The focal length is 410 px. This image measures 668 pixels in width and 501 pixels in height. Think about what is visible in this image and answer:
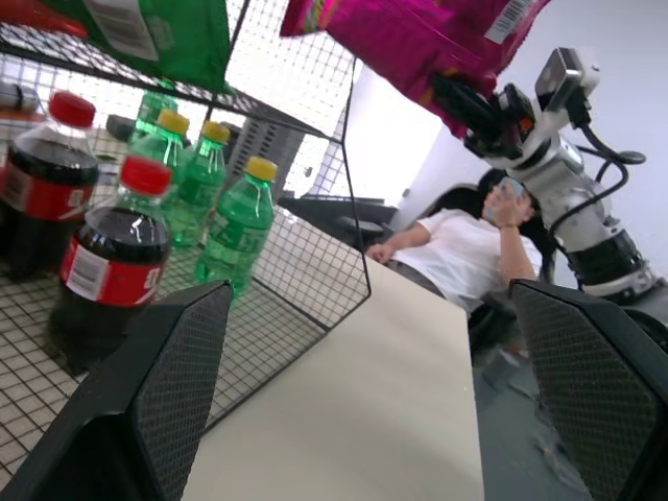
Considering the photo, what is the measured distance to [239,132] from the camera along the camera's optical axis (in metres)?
0.654

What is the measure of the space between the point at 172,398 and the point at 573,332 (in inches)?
2.90

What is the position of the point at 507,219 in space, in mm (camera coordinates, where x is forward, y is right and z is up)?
(1098, 468, 94)

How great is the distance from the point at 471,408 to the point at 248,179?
0.350 m

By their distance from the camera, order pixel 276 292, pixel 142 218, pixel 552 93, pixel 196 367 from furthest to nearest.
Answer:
pixel 276 292 > pixel 552 93 > pixel 142 218 > pixel 196 367

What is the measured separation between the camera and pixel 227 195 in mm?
397

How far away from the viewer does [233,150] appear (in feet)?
2.153

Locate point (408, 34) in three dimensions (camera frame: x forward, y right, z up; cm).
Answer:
(33.3, 6.1, 18.1)

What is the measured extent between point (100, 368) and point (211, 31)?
0.586 feet

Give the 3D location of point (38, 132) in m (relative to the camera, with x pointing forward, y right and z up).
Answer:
(0.299, -0.219, 0.091)

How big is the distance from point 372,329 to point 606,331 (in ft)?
1.552

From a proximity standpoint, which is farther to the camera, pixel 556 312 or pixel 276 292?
pixel 276 292

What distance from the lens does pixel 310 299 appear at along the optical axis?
1.742ft

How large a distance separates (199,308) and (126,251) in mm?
209

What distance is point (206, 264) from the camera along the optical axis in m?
0.414

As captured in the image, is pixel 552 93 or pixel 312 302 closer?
pixel 552 93

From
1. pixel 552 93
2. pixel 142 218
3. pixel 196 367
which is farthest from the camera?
pixel 552 93

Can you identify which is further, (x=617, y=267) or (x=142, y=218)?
(x=617, y=267)

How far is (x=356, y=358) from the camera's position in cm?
45.8

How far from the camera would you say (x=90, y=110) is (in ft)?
0.980

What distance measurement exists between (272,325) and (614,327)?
0.397 meters

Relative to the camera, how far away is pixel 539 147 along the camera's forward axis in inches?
15.36

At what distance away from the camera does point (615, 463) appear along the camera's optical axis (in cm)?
6.5
